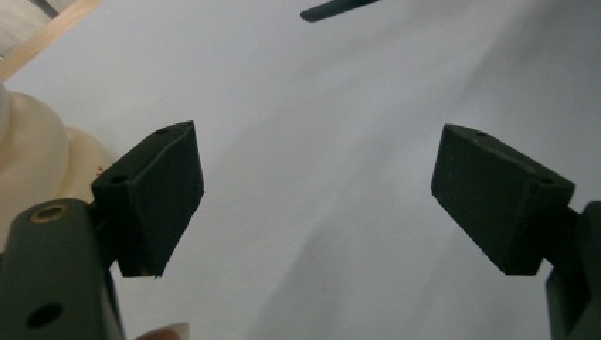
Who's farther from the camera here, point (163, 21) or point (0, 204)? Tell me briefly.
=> I think point (163, 21).
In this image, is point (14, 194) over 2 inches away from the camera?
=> Yes.
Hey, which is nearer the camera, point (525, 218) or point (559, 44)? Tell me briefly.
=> It's point (525, 218).
